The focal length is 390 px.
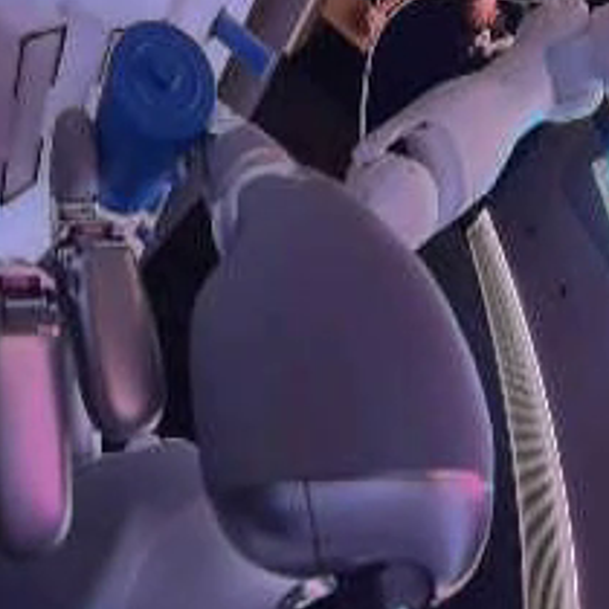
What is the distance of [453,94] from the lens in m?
0.430

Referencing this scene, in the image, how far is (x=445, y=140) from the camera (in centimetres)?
40.8

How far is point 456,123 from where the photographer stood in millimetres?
412

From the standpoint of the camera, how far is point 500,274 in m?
3.023

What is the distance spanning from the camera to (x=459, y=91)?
1.412 feet

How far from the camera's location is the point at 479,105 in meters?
0.424

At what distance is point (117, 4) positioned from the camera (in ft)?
0.388

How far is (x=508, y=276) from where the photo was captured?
294.7 cm

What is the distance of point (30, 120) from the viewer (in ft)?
0.301

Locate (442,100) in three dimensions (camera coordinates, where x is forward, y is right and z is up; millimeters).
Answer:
(426, 168, 176)

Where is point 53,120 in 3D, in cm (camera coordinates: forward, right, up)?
(10.4, -8.1, 4.9)
